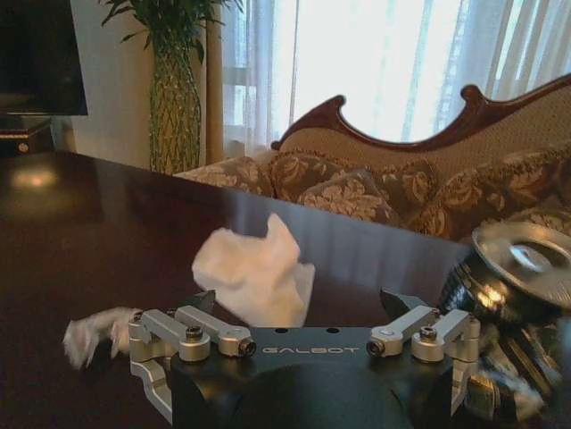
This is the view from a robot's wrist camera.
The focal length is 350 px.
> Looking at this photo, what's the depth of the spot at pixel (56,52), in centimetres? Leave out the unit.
189.3
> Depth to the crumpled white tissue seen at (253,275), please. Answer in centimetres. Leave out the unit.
24.9
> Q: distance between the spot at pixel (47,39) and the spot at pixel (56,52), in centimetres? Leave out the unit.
6.7
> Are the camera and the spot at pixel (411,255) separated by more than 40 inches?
No
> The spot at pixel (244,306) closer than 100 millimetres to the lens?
No
